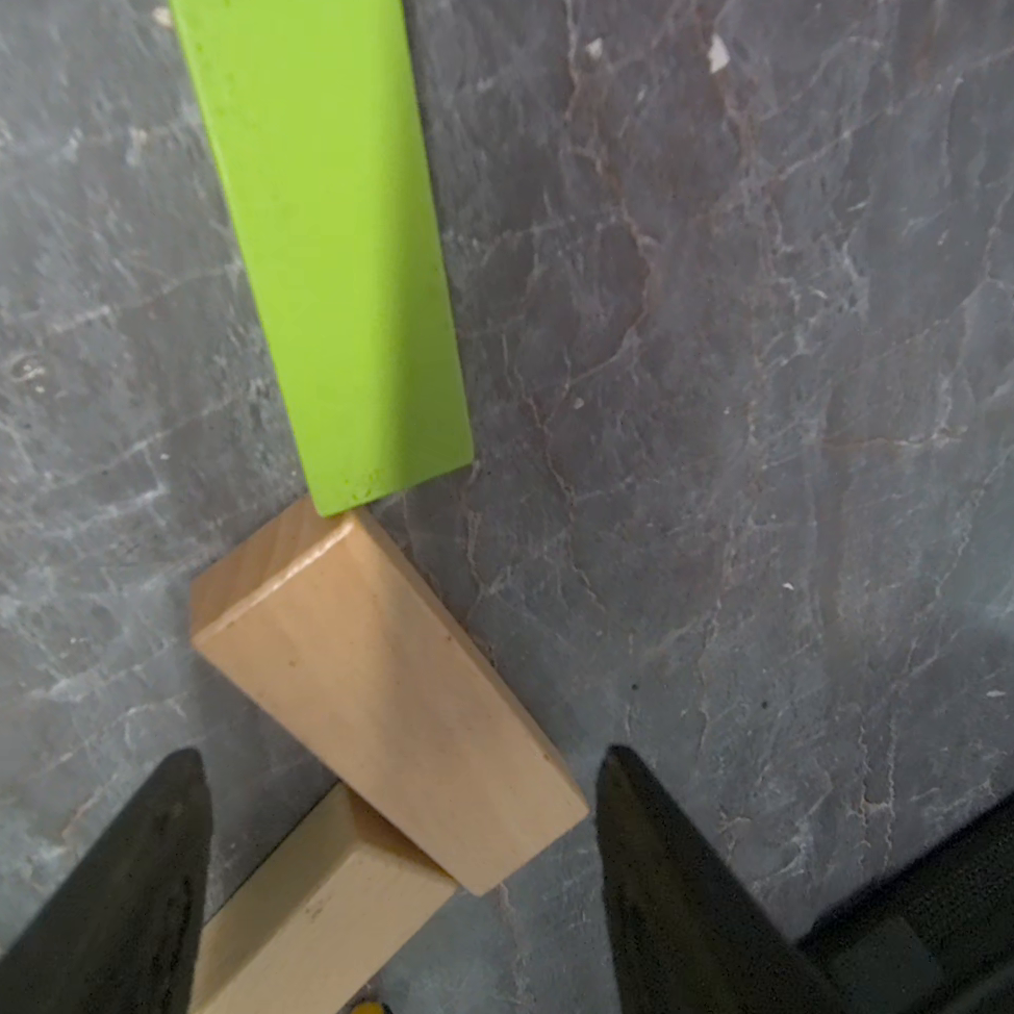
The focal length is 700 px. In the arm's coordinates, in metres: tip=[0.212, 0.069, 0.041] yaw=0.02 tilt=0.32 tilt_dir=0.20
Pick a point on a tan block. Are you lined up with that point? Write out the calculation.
Tan block: at (382, 702)
Spot straight below the gripper: (367, 687)
Error right in the image: about 0.002 m
Error up in the image: about -0.004 m
Image right, in the arm's axes = (cos(yaw), sin(yaw)) = (cos(0.02), sin(0.02)) = (1.000, 0.020)
Image up, in the arm's axes = (-sin(yaw), cos(yaw)) = (-0.020, 1.000)
Move = error right * image right + error up * image up = 0.002 * (1.000, 0.020) + (-0.004) * (-0.020, 1.000) = (0.002, -0.004) m
Target = tip + move = (0.212, 0.069) + (0.002, -0.004) = (0.214, 0.065) m
Length of the move = sqrt(0.002^2 + (-0.004)^2) = 0.004 m
Lined up (within 0.02 m)? 0.004 < 0.02, so yes
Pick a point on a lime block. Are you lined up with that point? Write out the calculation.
Lime block: at (306, 148)
Spot straight below the gripper: (367, 687)
Error right in the image: about -0.006 m
Error up in the image: about 0.077 m
Image right, in the arm's axes = (cos(yaw), sin(yaw)) = (cos(0.02), sin(0.02)) = (1.000, 0.020)
Image up, in the arm's axes = (-sin(yaw), cos(yaw)) = (-0.020, 1.000)
Move = error right * image right + error up * image up = -0.006 * (1.000, 0.020) + 0.077 * (-0.020, 1.000) = (-0.008, 0.077) m
Target = tip + move = (0.212, 0.069) + (-0.008, 0.077) = (0.204, 0.146) m
Length of the move = sqrt((-0.008)^2 + 0.077^2) = 0.077 m
Lined up (within 0.02 m)? 0.077 >= 0.02, so no
